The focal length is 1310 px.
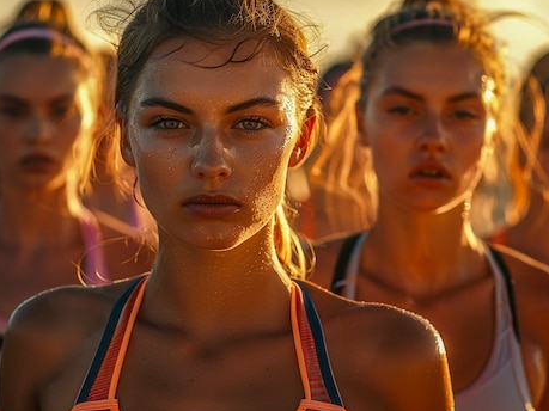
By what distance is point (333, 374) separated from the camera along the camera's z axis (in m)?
2.92

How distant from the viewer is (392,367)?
2948 millimetres

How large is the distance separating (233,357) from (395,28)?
6.59 feet

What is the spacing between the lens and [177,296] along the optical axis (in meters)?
3.13

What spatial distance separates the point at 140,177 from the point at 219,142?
0.23 metres

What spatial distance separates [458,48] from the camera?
4482 millimetres

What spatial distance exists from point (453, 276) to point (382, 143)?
1.64 ft

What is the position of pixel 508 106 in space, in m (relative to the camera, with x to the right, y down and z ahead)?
(0.89, -0.38, 5.02)

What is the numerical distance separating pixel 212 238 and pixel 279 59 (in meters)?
0.47

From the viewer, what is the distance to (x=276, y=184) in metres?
3.04

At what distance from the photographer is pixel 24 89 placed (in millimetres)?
5298

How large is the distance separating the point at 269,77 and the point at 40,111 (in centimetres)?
242

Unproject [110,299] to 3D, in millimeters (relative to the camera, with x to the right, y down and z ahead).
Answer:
(-399, 229, 3188)

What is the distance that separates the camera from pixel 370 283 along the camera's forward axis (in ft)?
14.3

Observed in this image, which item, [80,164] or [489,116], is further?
[80,164]

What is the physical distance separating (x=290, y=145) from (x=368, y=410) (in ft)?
2.12

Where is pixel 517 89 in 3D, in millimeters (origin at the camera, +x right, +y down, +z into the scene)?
(990, -475, 5363)

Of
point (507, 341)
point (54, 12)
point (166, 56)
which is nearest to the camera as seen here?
point (166, 56)

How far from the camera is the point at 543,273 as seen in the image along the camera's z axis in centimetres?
418

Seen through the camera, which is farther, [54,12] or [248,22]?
[54,12]

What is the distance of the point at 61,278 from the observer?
16.6 feet

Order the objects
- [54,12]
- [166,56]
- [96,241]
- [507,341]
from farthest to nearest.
[54,12]
[96,241]
[507,341]
[166,56]

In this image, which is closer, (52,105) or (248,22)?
(248,22)
